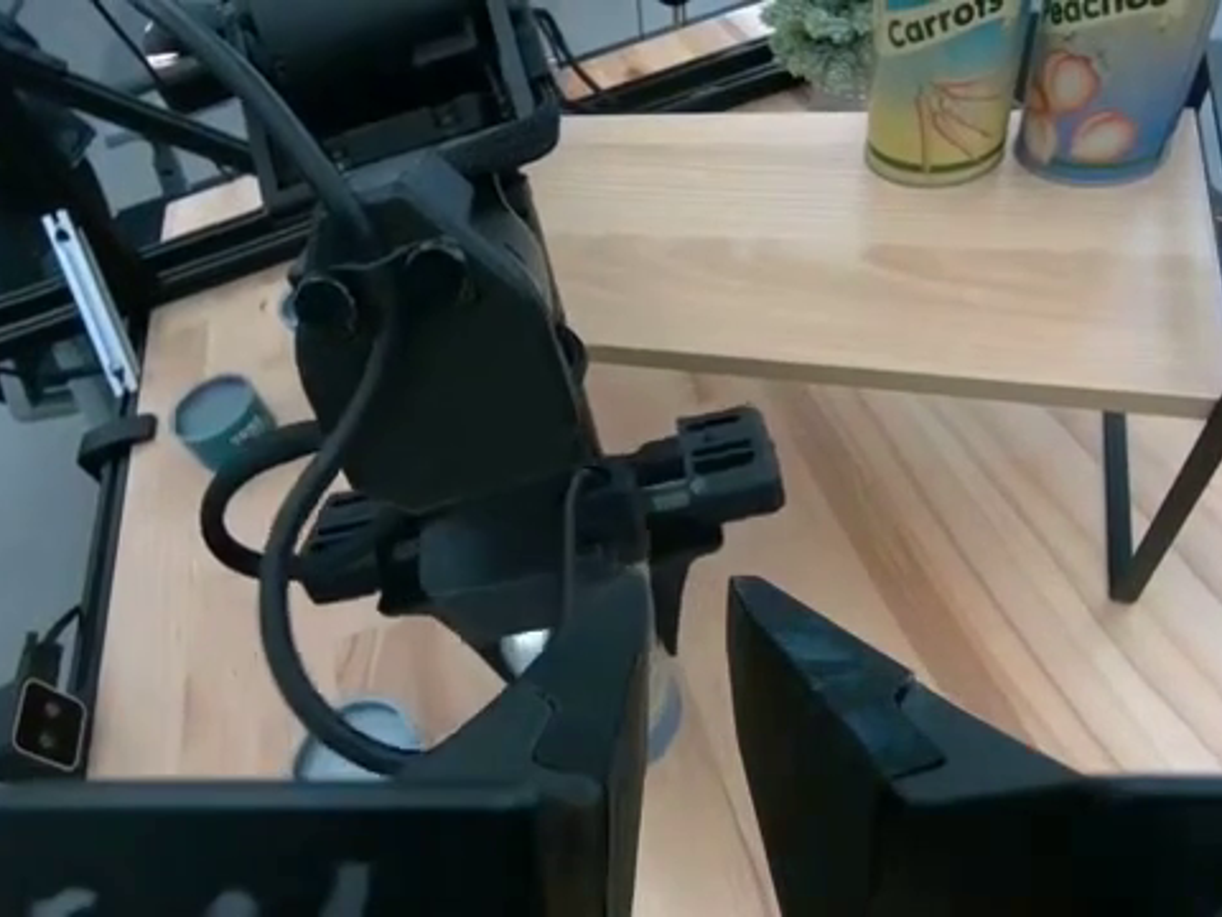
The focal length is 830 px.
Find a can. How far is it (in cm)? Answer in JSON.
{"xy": [1118, 49], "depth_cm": 32.8}
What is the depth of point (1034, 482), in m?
0.452
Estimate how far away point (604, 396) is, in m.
0.560
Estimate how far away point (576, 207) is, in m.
0.447
